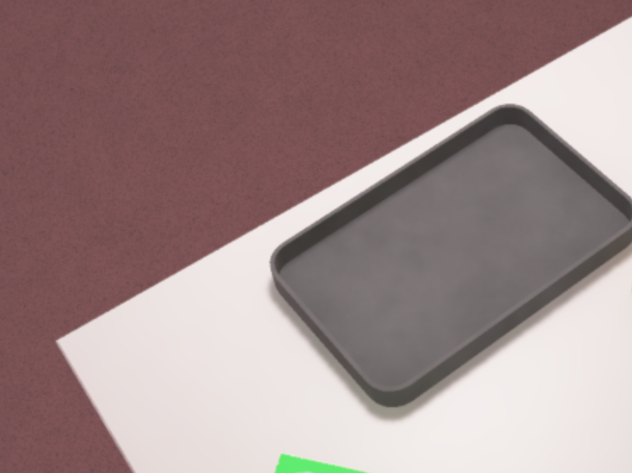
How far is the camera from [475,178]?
3.647ft

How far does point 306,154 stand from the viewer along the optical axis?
2.183 meters

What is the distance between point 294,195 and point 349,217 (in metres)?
1.038

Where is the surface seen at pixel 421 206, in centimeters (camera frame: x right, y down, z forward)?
(9.9, -2.9, 110.1)

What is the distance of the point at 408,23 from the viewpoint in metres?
2.352

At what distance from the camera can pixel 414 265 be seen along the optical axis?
1.062m

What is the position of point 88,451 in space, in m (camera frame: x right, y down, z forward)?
(-0.359, 0.341, 1.879)

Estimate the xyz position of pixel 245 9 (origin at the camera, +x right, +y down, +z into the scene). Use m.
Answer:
(-0.142, -0.467, 2.436)

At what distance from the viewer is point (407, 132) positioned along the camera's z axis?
2.183m

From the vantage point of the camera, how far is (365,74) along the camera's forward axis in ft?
7.491

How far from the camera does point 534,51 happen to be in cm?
226.2

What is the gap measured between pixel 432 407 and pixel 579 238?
21.6 cm

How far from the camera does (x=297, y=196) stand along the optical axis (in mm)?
2127

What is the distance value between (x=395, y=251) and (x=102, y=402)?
0.292 metres

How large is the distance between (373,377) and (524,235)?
0.198m

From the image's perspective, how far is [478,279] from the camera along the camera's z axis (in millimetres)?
1044
